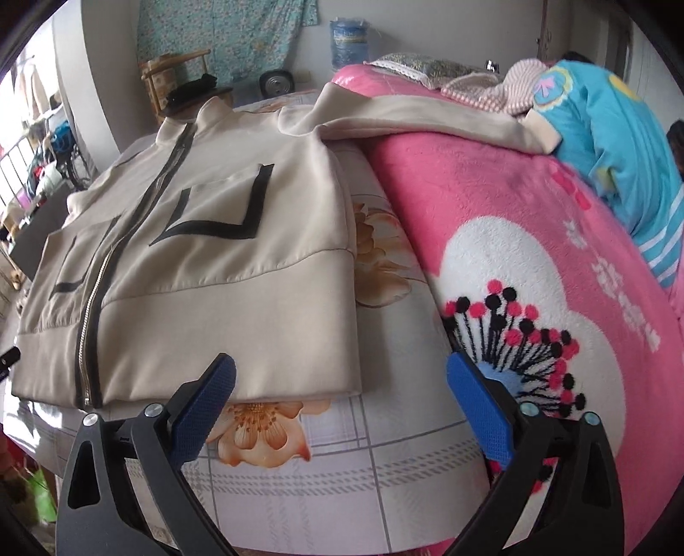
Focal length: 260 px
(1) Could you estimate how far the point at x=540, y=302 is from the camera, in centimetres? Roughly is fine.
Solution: That's 13 cm.
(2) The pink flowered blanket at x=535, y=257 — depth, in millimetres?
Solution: Estimated at 150 mm.
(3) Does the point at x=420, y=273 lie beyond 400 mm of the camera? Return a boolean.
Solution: False
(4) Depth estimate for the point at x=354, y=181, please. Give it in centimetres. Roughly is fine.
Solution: 24 cm.
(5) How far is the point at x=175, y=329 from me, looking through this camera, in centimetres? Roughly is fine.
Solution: That's 16 cm.
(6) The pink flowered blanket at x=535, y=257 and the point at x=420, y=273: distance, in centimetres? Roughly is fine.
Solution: It's about 9 cm.
